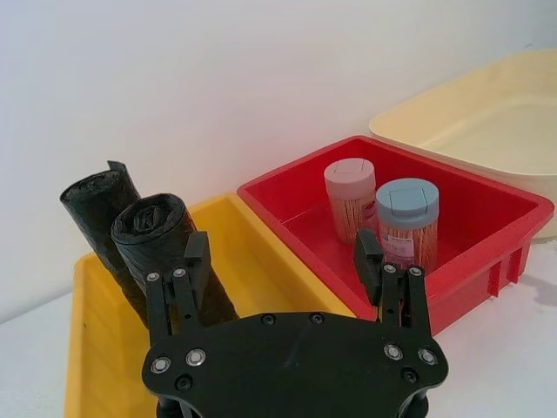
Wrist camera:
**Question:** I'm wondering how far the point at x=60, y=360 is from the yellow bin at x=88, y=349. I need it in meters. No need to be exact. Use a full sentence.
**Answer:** The real-world distance between the yellow bin at x=88, y=349 and the point at x=60, y=360 is approximately 0.10 m.

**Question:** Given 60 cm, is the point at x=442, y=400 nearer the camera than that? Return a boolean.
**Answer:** True

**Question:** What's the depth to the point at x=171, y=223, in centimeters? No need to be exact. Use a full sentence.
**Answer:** The point at x=171, y=223 sits 18 cm from the camera.

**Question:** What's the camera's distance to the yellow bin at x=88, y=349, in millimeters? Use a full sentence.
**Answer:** The yellow bin at x=88, y=349 has a depth from the camera of 266 mm.

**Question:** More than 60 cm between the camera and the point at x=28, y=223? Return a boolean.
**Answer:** False

